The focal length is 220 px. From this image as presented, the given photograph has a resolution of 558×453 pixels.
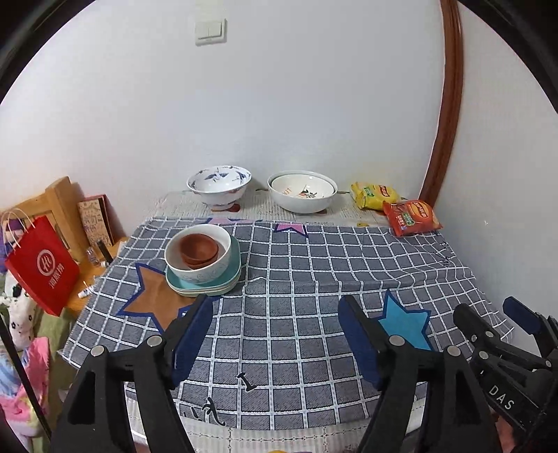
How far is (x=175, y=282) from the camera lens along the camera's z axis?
1.126 feet

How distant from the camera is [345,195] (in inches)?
26.83

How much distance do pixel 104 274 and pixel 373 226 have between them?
26.26 inches

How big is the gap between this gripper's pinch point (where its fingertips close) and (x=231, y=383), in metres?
0.20

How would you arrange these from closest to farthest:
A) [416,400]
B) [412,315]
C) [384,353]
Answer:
[384,353]
[416,400]
[412,315]

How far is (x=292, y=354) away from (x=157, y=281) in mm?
276

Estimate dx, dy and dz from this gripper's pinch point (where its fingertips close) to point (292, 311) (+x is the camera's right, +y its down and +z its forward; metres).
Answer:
(0.028, 0.081, 0.216)

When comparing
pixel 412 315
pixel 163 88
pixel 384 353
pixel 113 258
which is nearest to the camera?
pixel 384 353

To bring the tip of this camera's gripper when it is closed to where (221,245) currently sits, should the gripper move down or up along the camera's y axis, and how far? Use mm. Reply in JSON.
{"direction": "up", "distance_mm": 28}

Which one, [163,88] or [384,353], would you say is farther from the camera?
[163,88]

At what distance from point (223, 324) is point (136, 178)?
624mm

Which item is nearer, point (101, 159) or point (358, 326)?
point (358, 326)

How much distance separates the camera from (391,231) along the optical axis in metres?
0.53

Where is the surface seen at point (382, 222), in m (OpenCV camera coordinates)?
(0.311, -0.059, 0.572)

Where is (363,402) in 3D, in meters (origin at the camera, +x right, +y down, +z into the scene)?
(0.123, 0.225, 0.219)

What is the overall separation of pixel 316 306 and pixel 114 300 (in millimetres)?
375

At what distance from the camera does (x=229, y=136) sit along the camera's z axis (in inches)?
22.86

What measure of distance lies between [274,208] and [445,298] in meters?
0.50

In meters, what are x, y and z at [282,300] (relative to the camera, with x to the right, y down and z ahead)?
(0.012, 0.099, 0.355)

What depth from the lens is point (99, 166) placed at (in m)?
0.56

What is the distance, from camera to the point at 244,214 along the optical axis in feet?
1.85

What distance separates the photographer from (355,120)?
0.56m

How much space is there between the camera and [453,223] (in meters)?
0.59

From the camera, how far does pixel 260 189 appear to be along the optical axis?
0.68 metres

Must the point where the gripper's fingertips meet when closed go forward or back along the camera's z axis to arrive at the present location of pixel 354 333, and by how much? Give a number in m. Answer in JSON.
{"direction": "back", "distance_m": 0.038}

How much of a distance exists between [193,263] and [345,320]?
30.1 cm

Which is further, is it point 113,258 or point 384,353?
point 113,258
